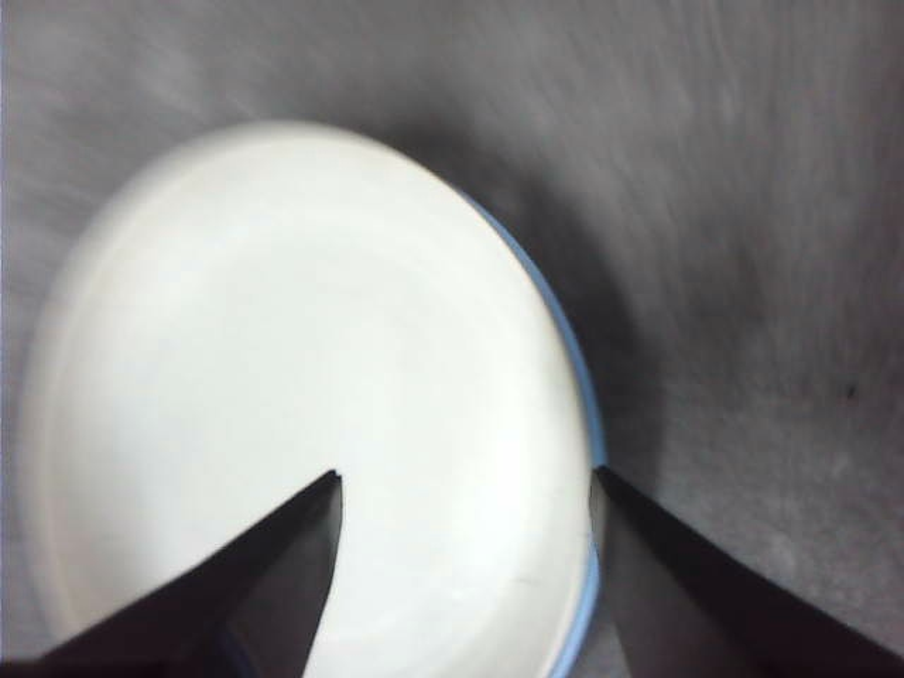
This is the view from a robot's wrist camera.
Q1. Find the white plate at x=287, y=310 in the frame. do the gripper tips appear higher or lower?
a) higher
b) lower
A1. b

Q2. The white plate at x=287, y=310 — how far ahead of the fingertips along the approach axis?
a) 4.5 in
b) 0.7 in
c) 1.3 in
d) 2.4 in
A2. a

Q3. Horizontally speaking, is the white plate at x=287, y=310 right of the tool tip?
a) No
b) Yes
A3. a

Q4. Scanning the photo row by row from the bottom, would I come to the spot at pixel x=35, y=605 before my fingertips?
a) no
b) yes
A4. b

